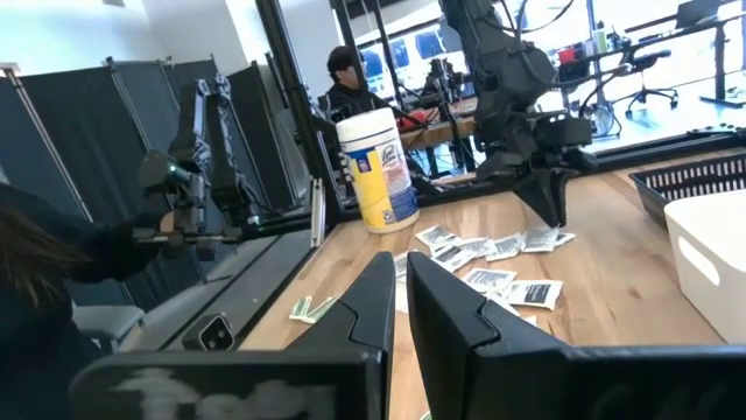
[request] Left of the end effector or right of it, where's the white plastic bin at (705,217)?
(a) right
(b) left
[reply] (a)
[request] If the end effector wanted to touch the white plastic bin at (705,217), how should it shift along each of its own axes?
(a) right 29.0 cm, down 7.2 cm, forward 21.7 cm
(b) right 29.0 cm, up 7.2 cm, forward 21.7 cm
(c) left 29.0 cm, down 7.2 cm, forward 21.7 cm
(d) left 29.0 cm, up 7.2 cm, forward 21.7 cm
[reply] (a)
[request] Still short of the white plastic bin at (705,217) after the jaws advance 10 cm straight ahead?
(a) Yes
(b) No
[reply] (a)
